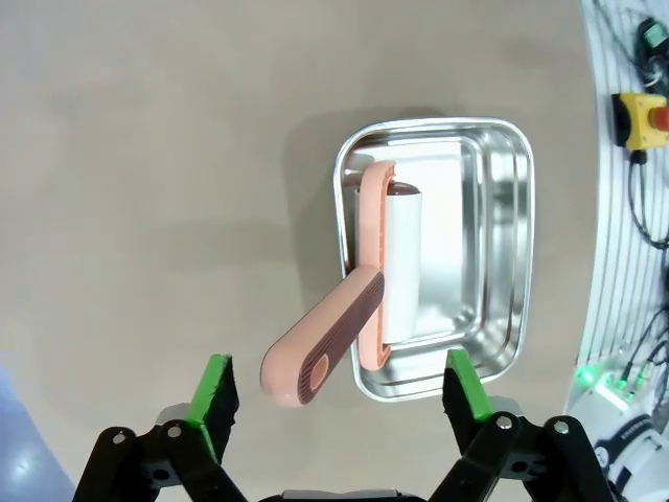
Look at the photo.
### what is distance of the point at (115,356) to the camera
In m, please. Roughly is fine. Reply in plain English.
The point at (115,356) sits about 0.28 m away.

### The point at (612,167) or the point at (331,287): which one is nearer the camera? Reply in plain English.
It's the point at (331,287).

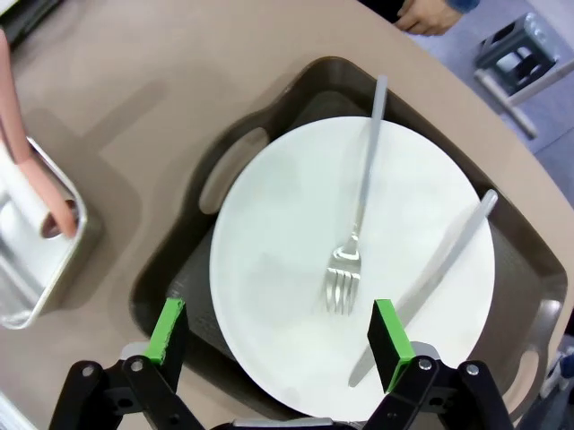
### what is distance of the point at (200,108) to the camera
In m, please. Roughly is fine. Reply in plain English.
The point at (200,108) sits about 0.27 m away.

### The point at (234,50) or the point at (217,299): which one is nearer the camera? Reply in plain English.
It's the point at (217,299).

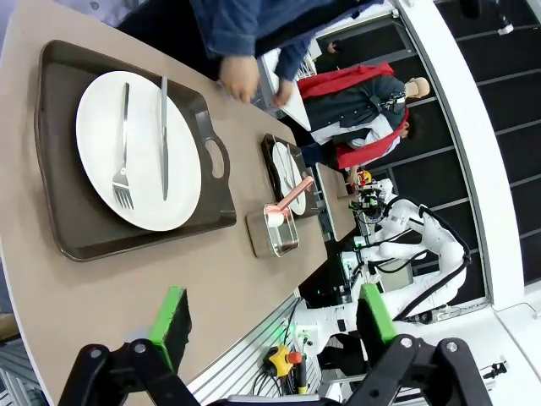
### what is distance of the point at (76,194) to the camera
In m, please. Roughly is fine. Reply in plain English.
The point at (76,194) sits about 0.32 m away.

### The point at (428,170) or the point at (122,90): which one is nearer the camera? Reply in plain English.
It's the point at (122,90).

